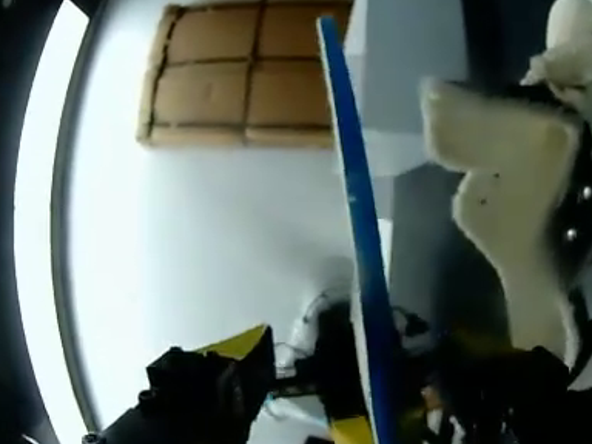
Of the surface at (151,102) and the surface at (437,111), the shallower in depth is the surface at (437,111).
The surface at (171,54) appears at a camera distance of 149 centimeters.
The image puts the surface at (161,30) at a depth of 149 centimeters.
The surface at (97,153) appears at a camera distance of 167 centimeters.
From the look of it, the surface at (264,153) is 160 centimeters from the camera.
